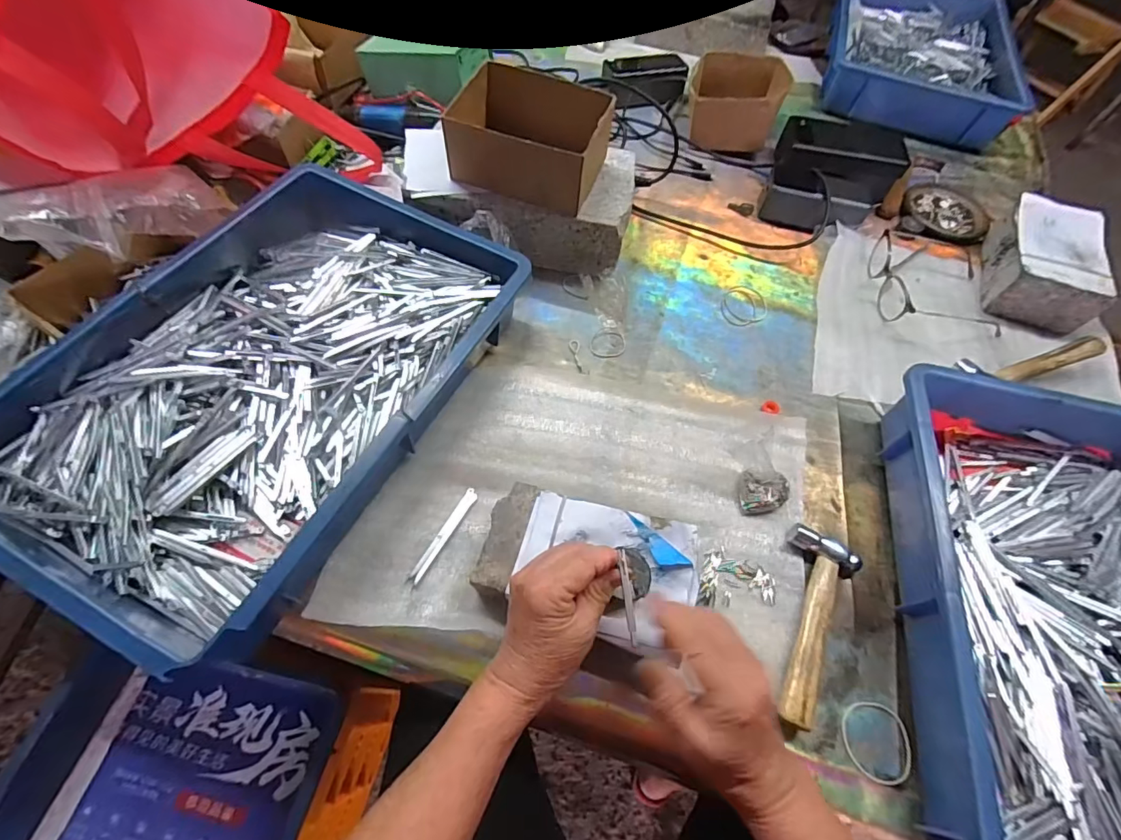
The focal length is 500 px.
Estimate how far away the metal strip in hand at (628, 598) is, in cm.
31.6
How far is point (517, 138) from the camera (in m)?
0.49
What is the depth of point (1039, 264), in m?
0.58
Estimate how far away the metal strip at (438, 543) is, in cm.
43.2
